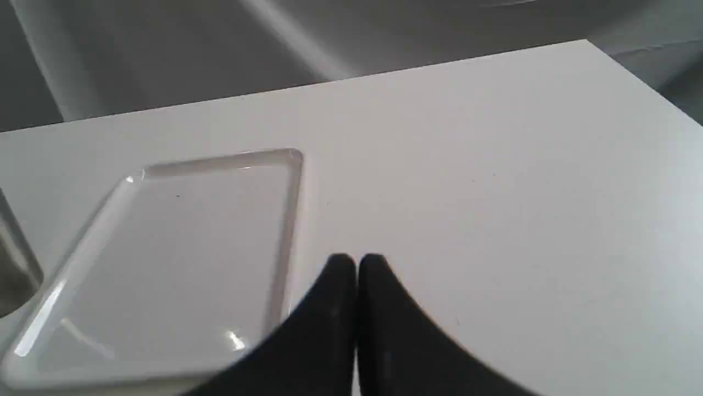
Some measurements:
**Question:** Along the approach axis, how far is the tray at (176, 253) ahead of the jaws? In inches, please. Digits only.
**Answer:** 10.1

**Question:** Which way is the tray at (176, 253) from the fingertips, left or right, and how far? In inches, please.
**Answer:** left by 5.9

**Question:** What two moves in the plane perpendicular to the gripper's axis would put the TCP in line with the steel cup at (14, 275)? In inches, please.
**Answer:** left by 10.2, down by 5.1

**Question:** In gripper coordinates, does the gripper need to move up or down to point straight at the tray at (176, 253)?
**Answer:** down

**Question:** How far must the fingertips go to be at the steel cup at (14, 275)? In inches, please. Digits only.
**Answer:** 14.3

